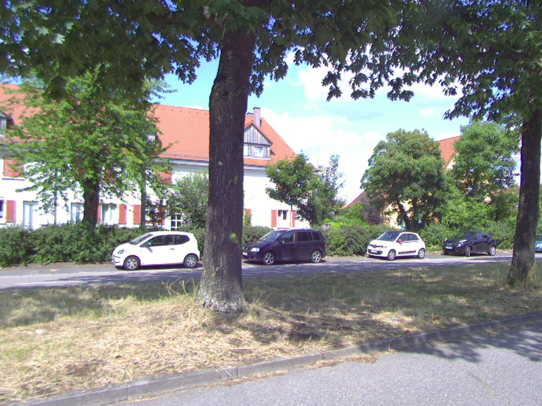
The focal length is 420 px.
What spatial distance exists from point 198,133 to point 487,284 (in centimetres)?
2878

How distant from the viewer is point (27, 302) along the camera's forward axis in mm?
6933

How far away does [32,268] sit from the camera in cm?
1666

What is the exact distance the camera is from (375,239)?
2430cm

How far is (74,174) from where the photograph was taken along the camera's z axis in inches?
681

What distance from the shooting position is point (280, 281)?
10.0 metres

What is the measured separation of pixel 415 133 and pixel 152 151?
19.8 m

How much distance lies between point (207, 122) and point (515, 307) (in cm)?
582

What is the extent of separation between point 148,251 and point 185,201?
456 cm

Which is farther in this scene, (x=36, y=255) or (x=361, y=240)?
(x=361, y=240)

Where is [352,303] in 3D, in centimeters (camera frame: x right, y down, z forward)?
(139, 165, 710)

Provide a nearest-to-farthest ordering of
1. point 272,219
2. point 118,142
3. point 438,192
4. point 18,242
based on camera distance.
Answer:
1. point 18,242
2. point 118,142
3. point 438,192
4. point 272,219

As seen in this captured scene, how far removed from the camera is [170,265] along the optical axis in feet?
60.2

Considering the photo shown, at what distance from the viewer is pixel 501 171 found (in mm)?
31207

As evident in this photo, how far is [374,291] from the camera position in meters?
8.28

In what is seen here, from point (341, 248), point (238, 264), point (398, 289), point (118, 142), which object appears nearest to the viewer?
point (238, 264)

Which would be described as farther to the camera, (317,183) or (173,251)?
(317,183)

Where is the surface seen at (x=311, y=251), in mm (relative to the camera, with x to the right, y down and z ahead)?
(2010, 2322, 20705)

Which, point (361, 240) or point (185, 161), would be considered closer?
point (361, 240)

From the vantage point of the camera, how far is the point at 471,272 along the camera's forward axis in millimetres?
11497

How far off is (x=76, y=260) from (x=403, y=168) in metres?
20.7

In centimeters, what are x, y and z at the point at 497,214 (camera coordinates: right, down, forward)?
(1809, 89, 3341)

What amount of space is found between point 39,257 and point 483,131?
1148 inches
